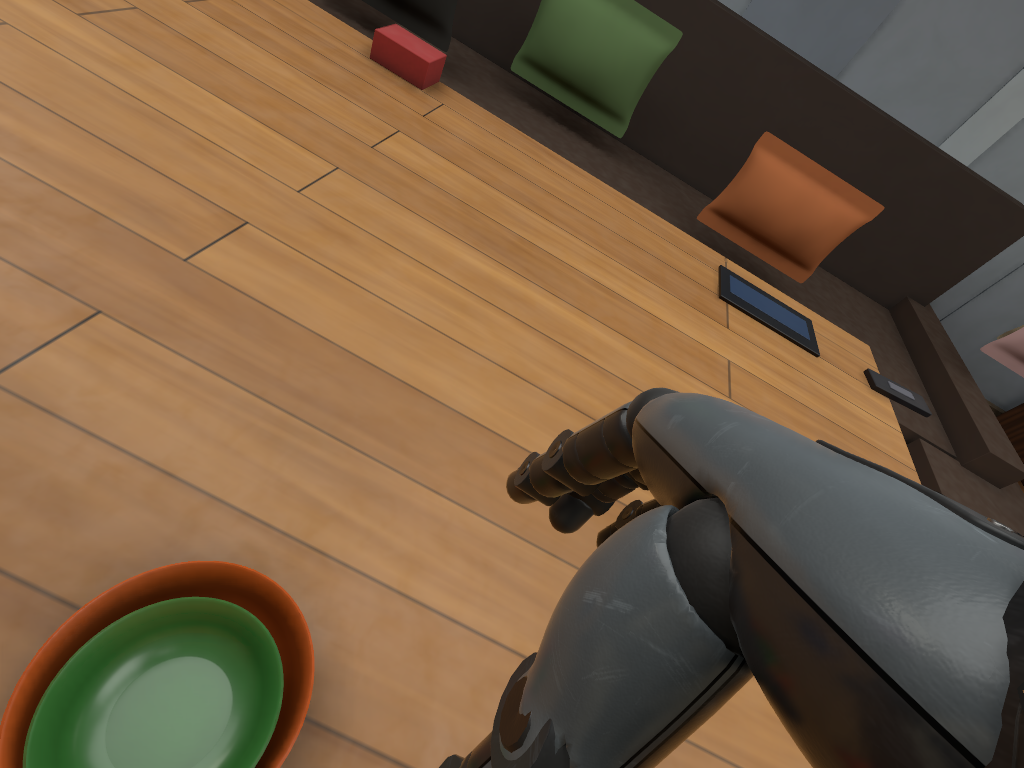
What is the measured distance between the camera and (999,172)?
8.164 ft

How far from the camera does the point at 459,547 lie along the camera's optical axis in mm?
412

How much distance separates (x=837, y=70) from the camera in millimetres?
2411

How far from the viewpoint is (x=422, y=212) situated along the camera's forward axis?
68.3 centimetres

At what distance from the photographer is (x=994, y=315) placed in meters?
2.903

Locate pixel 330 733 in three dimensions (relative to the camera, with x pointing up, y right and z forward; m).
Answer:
(-0.214, -0.111, 0.305)

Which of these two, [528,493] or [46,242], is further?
[46,242]

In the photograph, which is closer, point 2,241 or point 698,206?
point 2,241

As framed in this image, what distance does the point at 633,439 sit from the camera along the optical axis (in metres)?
0.121

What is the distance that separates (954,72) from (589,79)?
178.6 centimetres

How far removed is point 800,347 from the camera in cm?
91.6

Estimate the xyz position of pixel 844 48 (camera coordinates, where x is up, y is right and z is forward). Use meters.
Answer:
(1.585, 1.571, 2.353)

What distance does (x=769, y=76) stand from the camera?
2092mm

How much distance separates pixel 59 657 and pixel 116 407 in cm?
18.0

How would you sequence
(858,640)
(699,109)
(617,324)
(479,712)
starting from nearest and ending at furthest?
(858,640)
(479,712)
(617,324)
(699,109)

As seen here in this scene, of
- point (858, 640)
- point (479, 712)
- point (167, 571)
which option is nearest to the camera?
point (858, 640)

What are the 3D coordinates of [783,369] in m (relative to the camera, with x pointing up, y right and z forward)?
(0.024, 0.457, 0.838)

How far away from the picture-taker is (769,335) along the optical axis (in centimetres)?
89.5

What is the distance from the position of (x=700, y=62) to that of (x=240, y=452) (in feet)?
8.112

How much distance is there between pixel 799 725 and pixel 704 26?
2612 mm

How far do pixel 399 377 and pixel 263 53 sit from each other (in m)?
0.631

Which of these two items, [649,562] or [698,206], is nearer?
[649,562]

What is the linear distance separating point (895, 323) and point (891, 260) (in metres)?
0.310
